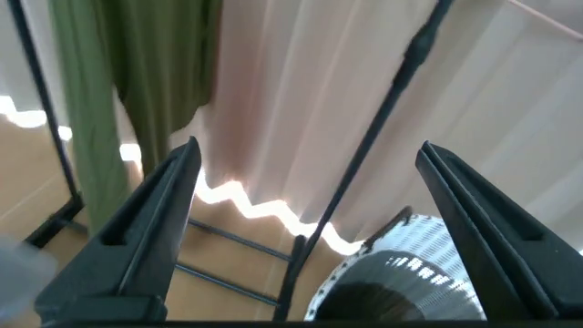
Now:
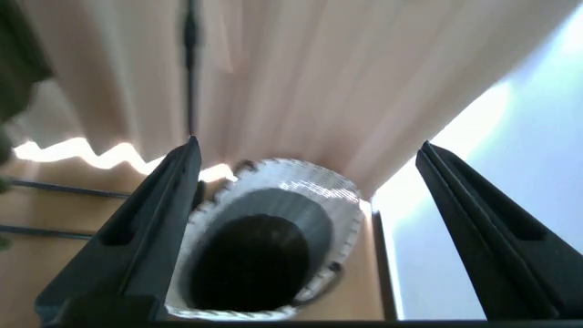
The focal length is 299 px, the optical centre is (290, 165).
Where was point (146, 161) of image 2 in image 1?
[252, 204]
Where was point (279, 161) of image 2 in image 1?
[430, 219]
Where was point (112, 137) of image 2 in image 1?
[228, 172]
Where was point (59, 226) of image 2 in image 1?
hidden
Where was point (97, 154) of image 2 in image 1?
[211, 186]
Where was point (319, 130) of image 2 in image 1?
hidden
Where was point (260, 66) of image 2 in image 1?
[416, 118]
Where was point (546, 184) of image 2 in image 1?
out of view
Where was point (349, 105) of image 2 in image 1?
[499, 174]
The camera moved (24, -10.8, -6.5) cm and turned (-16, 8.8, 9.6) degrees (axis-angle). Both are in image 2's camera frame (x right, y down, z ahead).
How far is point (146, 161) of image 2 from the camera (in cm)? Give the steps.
Match in image 1: (252, 204)
Lens distortion: small
Corrected for the turn = (252, 204) rotated by (16, -8.8, -9.6) degrees = (204, 130)
Shift in x = 204 − 146 = 58 px
Pixels from centre = 204 − 290 = -86 px
Depth = (focal length × move right − pixels from centre × move ahead) ÷ shift = (299 × 24 − (-86) × (-6.5)) ÷ 58 = (7176 − 559) ÷ 58 = 6617 ÷ 58 = 114.1 cm
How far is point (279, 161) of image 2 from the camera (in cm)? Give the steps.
Match in image 1: (430, 219)
Lens distortion: small
Corrected for the turn = (430, 219) rotated by (16, -8.8, -9.6) degrees = (377, 115)
Shift in x = 377 − 279 = 98 px
Pixels from centre = 377 − 290 = 87 px
Depth = (focal length × move right − pixels from centre × move ahead) ÷ shift = (299 × 24 − 87 × (-6.5)) ÷ 98 = (7176 − (-565.5)) ÷ 98 = 7741.5 ÷ 98 = 79.0 cm
